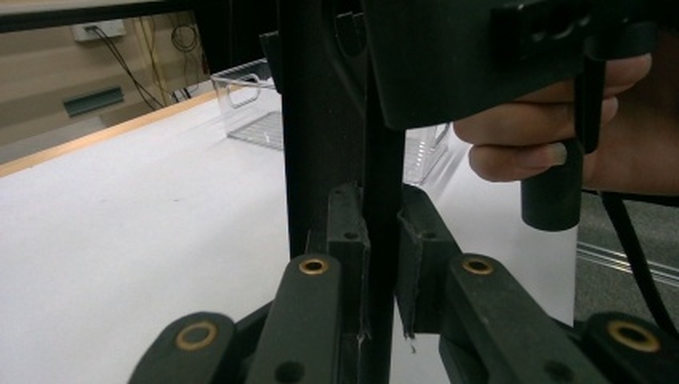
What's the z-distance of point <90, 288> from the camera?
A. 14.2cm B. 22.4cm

B.

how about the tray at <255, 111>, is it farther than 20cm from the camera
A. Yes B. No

A.

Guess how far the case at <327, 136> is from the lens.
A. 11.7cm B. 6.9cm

A.

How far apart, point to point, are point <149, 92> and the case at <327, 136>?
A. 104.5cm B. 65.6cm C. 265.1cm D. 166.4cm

D.

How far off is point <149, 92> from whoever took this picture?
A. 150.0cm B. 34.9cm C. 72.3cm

A.

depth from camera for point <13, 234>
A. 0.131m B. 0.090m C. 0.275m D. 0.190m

C.

